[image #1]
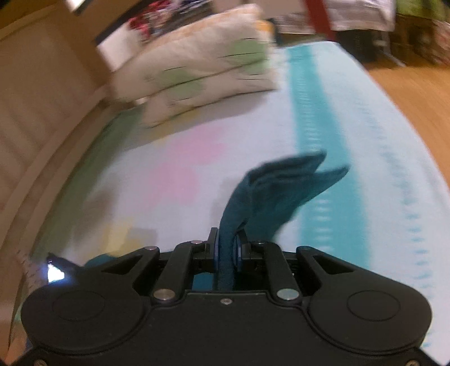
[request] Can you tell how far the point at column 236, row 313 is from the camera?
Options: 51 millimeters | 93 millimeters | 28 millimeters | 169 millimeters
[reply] 51 millimeters
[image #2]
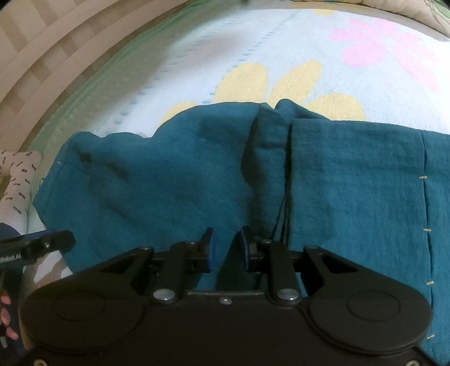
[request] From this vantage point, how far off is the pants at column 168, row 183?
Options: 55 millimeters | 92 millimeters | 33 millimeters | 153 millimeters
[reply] 153 millimeters
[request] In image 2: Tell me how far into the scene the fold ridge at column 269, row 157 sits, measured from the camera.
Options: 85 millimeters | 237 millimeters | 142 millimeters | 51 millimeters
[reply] 142 millimeters
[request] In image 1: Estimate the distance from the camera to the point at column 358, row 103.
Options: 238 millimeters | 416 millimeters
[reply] 416 millimeters
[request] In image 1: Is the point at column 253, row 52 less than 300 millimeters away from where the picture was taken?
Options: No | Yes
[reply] No
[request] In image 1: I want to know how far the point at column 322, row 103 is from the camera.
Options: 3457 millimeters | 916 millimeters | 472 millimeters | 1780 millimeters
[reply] 472 millimeters
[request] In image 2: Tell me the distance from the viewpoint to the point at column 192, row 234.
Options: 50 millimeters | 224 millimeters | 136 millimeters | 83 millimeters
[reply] 136 millimeters
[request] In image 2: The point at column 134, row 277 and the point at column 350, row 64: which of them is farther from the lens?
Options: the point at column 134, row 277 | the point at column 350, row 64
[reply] the point at column 350, row 64
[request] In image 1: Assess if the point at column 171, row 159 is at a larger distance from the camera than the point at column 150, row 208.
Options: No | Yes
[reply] Yes
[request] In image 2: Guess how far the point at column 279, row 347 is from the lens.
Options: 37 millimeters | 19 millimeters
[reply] 37 millimeters
